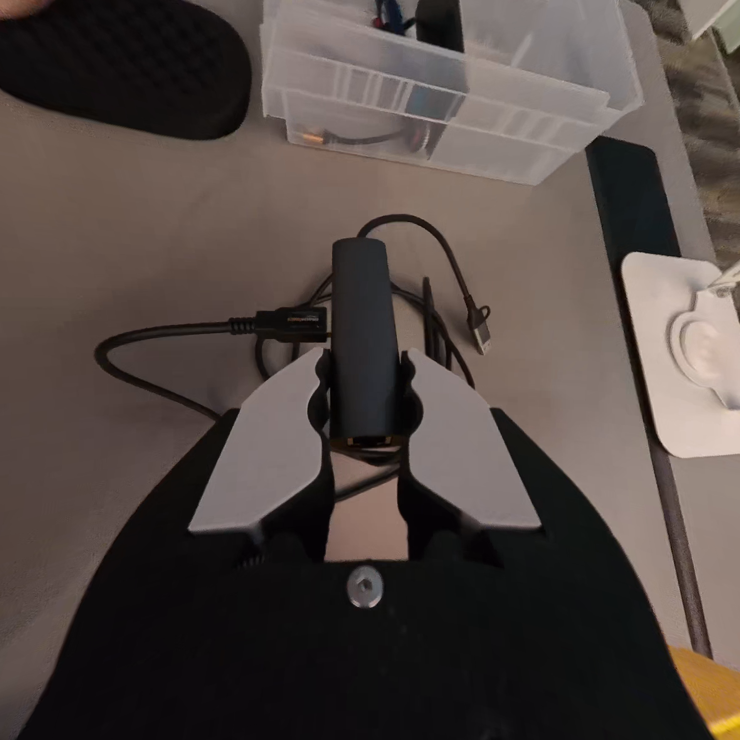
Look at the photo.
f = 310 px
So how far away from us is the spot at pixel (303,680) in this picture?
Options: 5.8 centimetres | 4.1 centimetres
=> 4.1 centimetres
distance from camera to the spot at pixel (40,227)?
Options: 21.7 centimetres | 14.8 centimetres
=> 21.7 centimetres
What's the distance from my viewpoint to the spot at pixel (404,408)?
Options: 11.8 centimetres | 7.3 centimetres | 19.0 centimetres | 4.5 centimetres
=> 11.8 centimetres
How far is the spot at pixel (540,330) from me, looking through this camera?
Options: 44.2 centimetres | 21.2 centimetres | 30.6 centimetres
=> 30.6 centimetres
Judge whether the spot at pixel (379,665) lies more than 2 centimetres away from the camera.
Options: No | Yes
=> Yes
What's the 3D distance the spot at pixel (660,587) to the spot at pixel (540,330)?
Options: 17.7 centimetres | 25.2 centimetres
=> 25.2 centimetres
